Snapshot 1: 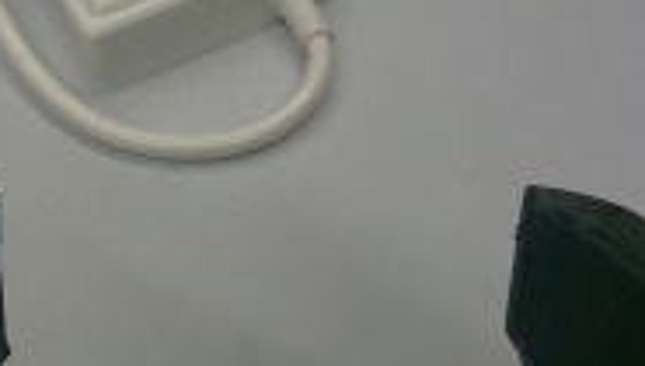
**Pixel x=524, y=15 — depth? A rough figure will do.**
249 mm.

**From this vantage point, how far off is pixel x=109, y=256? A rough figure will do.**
188 mm.

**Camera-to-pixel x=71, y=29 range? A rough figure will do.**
206 mm.

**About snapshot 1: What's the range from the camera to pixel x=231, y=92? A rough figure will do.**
221 mm.

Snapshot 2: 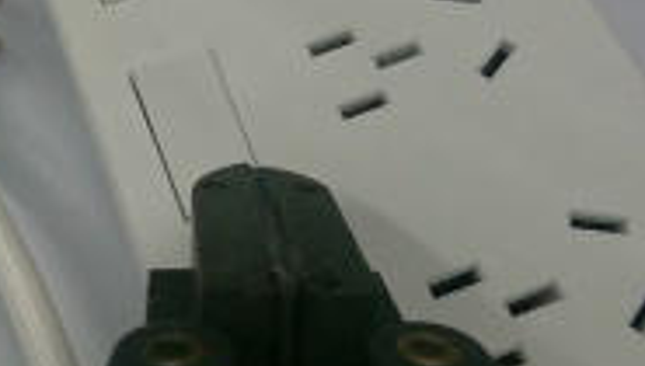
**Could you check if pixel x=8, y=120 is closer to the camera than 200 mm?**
Yes.

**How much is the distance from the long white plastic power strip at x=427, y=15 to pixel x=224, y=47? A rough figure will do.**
34 mm.

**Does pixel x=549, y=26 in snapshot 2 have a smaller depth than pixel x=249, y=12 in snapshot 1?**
Yes.

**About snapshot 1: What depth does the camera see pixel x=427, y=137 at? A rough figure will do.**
219 mm.

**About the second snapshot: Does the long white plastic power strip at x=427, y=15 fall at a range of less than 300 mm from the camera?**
Yes.

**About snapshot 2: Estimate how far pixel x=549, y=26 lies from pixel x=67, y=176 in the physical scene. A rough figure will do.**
90 mm.

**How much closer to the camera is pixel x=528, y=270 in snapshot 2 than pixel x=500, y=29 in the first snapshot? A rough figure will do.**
129 mm.

